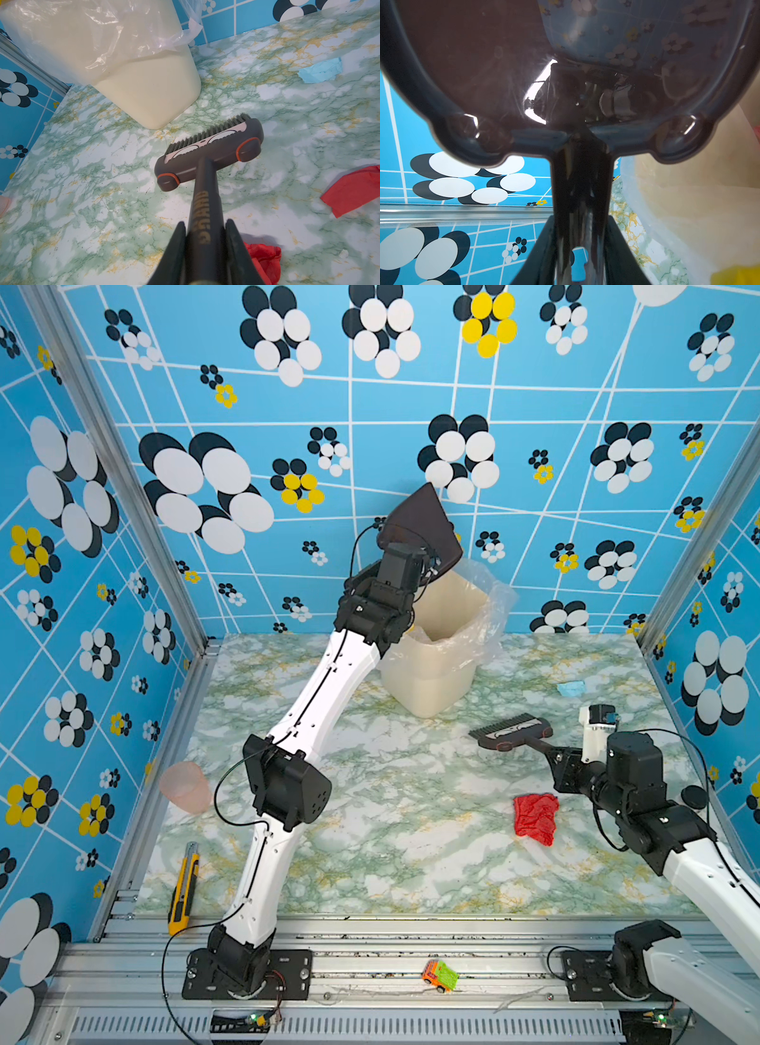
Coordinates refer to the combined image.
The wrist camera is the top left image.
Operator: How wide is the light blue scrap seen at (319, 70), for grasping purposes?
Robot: about 3.6 cm
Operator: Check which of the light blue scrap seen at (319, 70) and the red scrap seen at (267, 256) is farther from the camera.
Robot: the light blue scrap
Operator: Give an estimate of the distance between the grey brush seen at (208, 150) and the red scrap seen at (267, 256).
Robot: about 15.9 cm
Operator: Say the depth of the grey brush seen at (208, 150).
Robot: about 15.6 cm
